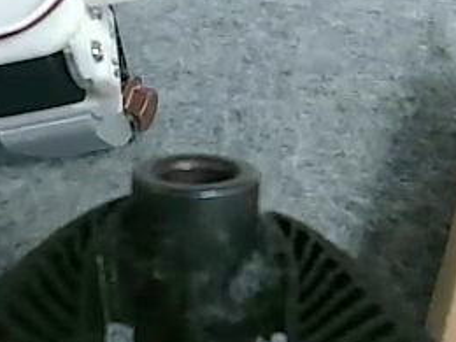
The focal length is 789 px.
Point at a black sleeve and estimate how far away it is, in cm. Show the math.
Location: (193, 302)
Endpoints: (117, 305), (284, 266)
Size in pixels = sqrt((284 - 117)^2 + (305 - 266)^2) = 171 px
Real size ≈ 2.4 cm
Depth = focal length * real size / size in pixels = 789 * 2.4 / 171 = 11.1 cm
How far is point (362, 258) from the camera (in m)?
0.24
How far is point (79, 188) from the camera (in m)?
0.24
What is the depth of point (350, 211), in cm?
25.1
